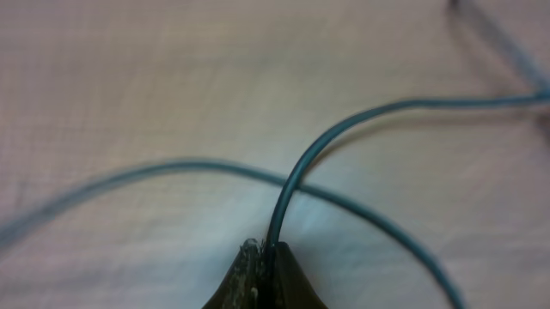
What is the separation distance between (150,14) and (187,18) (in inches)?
0.94

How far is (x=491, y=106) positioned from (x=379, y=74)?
58mm

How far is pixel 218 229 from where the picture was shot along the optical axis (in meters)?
0.12

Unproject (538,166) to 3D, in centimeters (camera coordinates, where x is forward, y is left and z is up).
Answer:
(12.9, -12.4, -0.6)

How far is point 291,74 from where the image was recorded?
0.499 feet

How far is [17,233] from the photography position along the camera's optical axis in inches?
4.77

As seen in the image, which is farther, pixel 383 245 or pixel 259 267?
pixel 383 245

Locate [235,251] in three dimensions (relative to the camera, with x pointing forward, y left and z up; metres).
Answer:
(0.117, 0.016, -0.042)

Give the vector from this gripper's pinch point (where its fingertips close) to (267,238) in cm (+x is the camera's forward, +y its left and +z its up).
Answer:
(2.3, 0.2, -0.1)

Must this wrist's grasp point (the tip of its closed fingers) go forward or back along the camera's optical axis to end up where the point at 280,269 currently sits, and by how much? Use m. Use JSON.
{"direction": "back", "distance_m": 0.023}

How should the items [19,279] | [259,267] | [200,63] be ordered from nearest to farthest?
[259,267] < [19,279] < [200,63]

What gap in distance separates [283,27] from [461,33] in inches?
4.11

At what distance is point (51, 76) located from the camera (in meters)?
0.15

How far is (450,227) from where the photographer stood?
11.9cm

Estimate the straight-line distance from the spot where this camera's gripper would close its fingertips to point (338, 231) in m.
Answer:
0.04

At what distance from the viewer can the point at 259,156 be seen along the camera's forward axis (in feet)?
0.44

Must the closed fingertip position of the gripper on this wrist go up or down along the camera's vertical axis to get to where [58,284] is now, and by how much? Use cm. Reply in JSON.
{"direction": "down", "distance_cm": 1.9}

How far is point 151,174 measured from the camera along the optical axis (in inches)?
5.16

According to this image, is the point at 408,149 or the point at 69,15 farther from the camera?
the point at 69,15

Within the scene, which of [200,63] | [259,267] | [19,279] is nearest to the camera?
[259,267]

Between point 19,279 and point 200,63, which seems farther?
point 200,63

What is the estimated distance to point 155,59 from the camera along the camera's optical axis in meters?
0.16

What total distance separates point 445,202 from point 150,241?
0.428 feet

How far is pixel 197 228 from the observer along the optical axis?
121mm

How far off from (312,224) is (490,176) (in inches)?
3.39

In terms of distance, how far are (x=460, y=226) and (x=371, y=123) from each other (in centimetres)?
6.0

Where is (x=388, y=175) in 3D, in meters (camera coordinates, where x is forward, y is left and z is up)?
(0.129, -0.053, -0.010)
